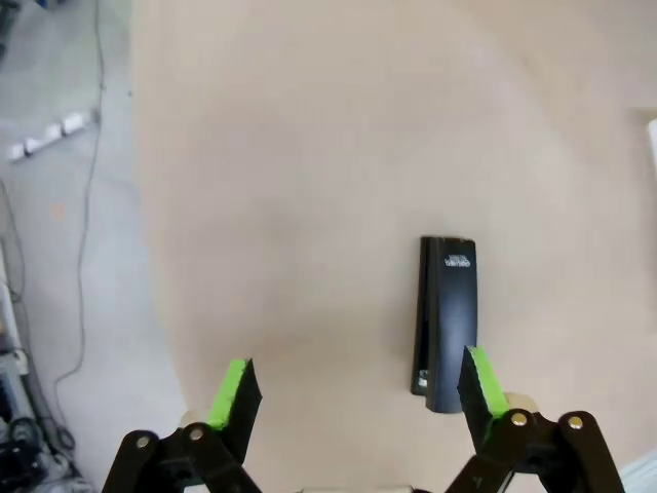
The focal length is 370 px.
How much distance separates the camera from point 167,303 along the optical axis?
0.889 feet

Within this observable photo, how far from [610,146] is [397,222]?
0.718 feet

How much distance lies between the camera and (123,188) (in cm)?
111.8

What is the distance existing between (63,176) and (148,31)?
120.0 centimetres

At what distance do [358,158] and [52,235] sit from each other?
137.1 centimetres

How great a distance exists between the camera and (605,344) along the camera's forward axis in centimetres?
27.1

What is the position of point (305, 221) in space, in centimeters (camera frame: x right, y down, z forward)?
(-1.7, -2.2, 26.6)

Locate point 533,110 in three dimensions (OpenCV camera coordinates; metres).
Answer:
(0.168, -0.116, 0.258)

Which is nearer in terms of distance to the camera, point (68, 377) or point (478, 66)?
point (478, 66)

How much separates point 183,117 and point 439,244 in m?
0.210

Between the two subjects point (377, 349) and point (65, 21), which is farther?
point (65, 21)

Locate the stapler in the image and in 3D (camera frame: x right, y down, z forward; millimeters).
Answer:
[447,319], at (74, 42, 222)

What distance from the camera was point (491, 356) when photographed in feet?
0.893

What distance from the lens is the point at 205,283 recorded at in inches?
10.61

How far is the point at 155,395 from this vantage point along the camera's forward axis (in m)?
1.163

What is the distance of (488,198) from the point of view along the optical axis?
26.3 centimetres

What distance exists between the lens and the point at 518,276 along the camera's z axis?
0.268m

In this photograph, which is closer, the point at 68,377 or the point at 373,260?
the point at 373,260
